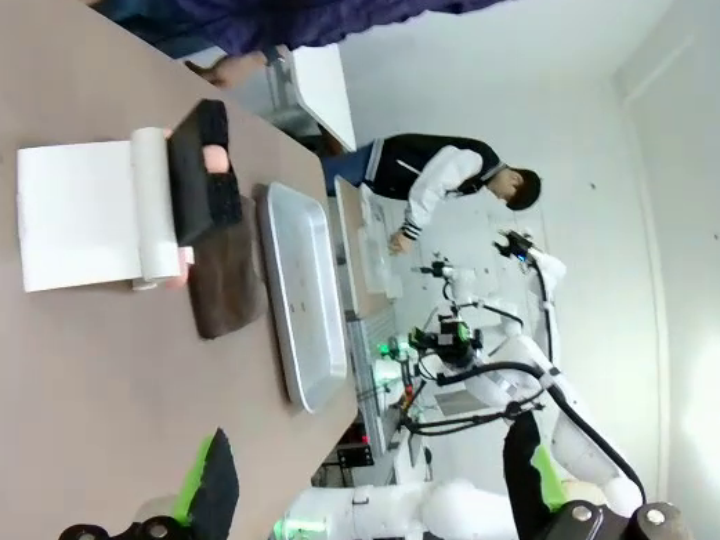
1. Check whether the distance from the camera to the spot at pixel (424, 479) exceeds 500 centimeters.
no
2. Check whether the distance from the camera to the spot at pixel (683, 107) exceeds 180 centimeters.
yes
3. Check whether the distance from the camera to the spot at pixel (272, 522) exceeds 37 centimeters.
yes
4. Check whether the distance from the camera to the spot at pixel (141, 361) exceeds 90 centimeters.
no
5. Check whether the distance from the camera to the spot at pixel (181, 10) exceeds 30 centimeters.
yes
